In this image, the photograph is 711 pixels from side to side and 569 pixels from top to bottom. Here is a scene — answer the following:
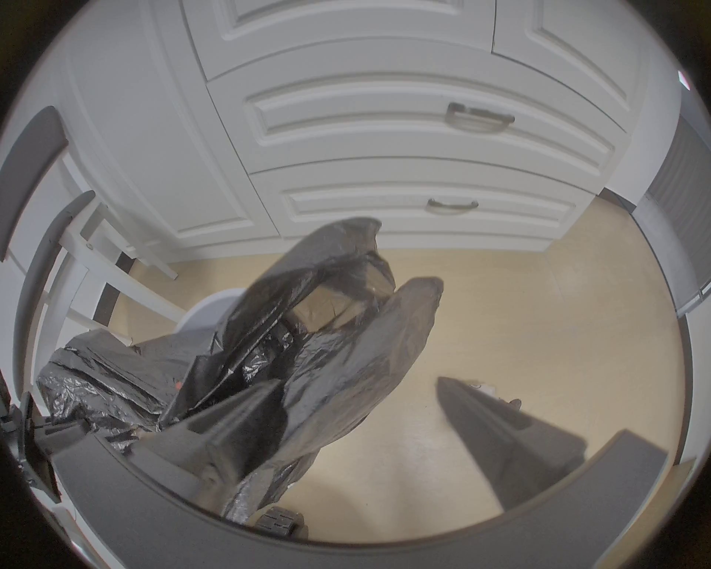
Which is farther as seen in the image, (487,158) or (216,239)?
(216,239)

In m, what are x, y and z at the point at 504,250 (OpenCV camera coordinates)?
(0.453, -0.106, 0.486)

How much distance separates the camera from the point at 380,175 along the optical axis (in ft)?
1.03

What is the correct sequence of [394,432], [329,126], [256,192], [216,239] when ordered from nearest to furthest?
[329,126]
[394,432]
[256,192]
[216,239]

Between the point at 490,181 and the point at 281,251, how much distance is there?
1.784ft

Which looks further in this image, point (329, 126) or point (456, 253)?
point (456, 253)

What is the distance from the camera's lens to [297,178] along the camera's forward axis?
322 mm

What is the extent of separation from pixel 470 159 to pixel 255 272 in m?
0.58

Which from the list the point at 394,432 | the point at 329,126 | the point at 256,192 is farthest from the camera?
the point at 256,192

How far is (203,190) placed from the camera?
323 mm

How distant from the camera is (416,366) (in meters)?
0.37

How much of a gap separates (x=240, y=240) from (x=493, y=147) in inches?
24.51

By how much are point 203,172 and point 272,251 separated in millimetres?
287

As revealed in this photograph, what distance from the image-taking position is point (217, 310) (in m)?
0.21

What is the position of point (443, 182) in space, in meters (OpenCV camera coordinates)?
(0.166, -0.195, 0.314)

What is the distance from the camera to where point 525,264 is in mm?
459

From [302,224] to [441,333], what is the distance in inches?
15.88

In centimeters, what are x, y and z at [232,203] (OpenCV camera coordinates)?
(-27.5, -18.5, 36.4)

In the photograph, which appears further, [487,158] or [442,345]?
[442,345]

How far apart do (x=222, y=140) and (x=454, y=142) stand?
389 mm

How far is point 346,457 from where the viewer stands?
0.956ft

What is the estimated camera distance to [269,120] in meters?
0.22

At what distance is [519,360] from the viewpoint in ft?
1.12
